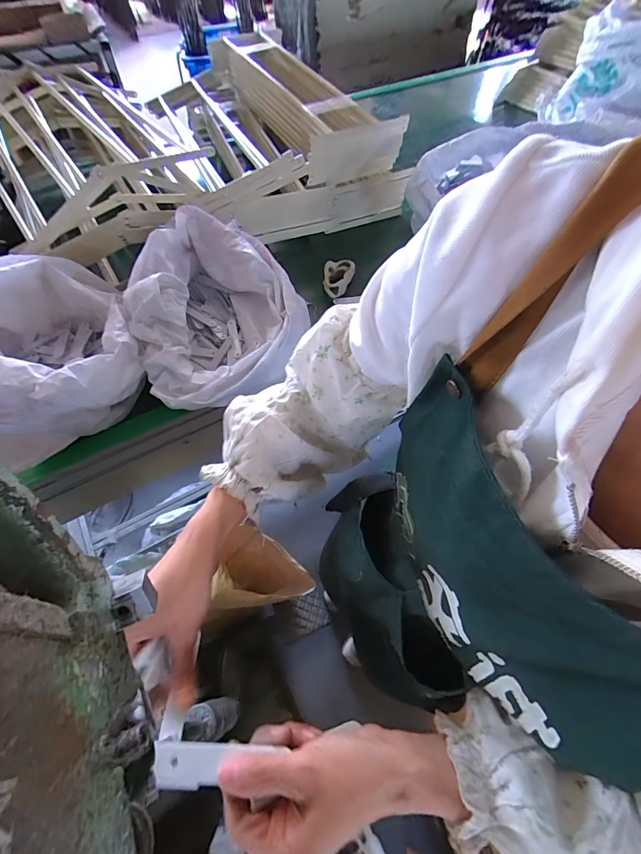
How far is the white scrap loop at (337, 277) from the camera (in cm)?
85.8
